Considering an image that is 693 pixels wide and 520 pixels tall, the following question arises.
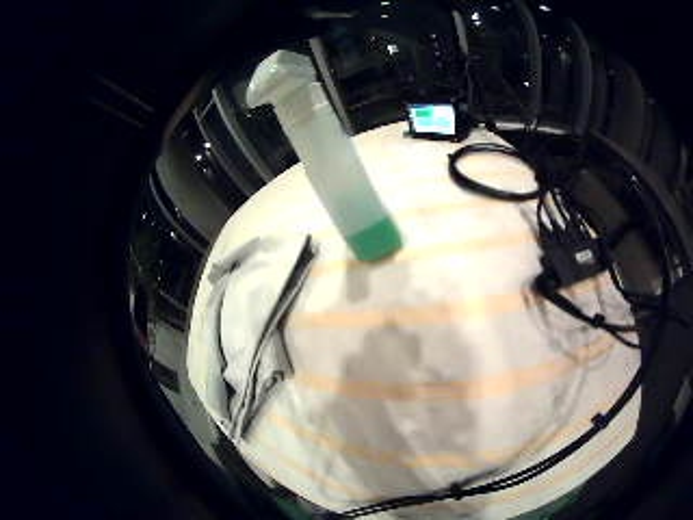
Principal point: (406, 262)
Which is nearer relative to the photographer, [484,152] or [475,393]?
[475,393]

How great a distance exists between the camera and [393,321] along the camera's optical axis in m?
0.157

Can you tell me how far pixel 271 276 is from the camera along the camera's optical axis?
0.198 meters

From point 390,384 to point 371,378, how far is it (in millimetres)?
19

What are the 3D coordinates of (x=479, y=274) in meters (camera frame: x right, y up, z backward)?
(0.069, -0.011, -0.159)

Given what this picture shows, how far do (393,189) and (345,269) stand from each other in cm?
14.0

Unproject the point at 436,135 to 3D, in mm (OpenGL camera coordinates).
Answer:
(64, 270, -313)

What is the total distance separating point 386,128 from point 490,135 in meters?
0.326

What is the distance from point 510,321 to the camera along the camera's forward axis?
0.422 ft

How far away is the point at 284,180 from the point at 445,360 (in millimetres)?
619

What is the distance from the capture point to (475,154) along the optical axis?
9.98 inches

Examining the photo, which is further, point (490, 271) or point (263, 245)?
point (263, 245)

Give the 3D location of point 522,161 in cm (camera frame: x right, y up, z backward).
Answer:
(19.6, 16.9, -22.4)

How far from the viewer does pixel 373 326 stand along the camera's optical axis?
0.158 metres

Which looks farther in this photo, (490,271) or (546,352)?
(490,271)

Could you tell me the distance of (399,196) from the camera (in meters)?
0.241

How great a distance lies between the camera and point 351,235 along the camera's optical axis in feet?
0.483

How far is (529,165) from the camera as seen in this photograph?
0.705 ft

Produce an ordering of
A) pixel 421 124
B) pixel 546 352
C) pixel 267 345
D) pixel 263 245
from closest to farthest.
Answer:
pixel 546 352, pixel 267 345, pixel 263 245, pixel 421 124

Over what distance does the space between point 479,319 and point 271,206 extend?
0.500m

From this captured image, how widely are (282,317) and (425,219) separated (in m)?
0.217

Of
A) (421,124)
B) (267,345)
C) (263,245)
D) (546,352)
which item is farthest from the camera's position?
(421,124)

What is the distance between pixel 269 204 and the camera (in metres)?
0.370
